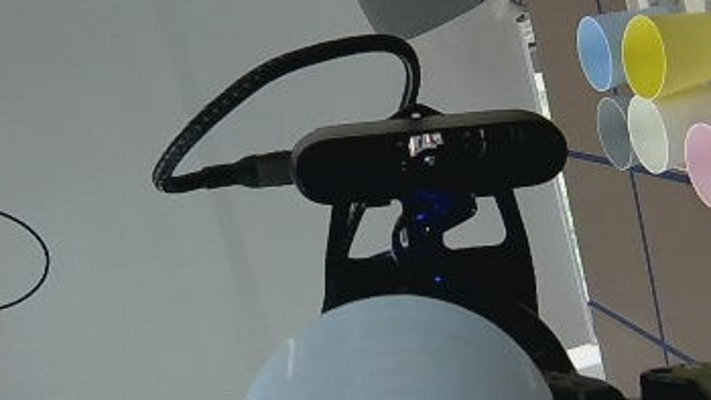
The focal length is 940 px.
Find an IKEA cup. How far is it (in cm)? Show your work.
Position in the image: (673, 53)
Opposite edges: (682, 15), (682, 88)
Apparent size = 88 - 15 = 73 px
Physical size ≈ 6.5 cm
Distance = focal length · physical size / apparent size = 940 · 6.5 / 73 = 83.7 cm
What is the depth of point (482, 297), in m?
0.289
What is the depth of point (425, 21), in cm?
221.1
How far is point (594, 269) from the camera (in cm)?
138.2
